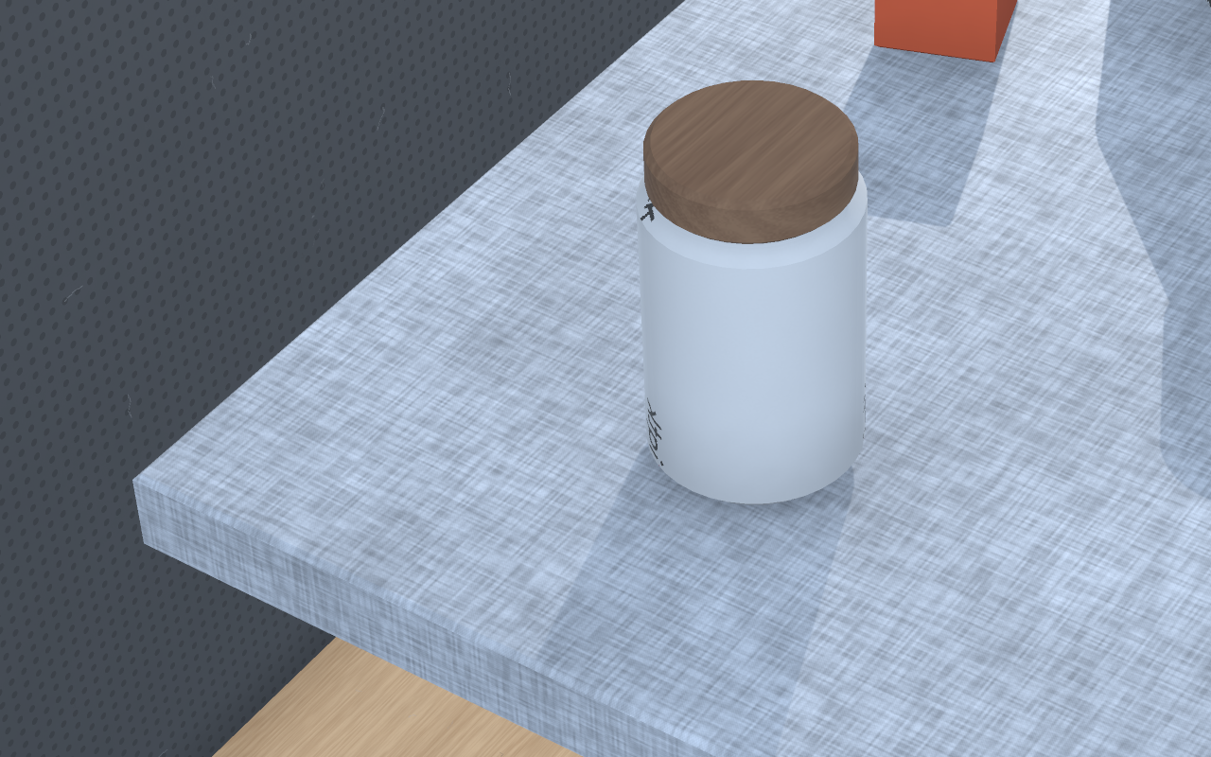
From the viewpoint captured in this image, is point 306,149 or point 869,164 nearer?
point 869,164

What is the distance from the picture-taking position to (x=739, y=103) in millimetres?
937

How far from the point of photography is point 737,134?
92.6 centimetres

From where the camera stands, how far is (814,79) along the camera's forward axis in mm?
1137

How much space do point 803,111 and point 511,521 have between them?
148 millimetres

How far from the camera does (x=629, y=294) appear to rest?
3.457 ft

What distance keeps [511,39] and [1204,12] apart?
2.238ft

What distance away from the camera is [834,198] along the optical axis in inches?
35.95

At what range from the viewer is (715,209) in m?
0.905

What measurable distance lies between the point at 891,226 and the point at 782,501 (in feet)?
0.442

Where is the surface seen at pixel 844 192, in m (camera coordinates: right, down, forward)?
(0.065, -0.051, 0.916)

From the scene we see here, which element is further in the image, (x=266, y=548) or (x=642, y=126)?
(x=642, y=126)

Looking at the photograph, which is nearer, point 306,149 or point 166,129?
point 166,129

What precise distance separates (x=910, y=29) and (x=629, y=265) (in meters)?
0.147

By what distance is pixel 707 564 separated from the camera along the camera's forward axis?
37.78 inches

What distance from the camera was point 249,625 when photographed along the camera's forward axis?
1.774m

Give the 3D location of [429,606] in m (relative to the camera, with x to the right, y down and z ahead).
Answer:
(-0.050, 0.064, 0.951)
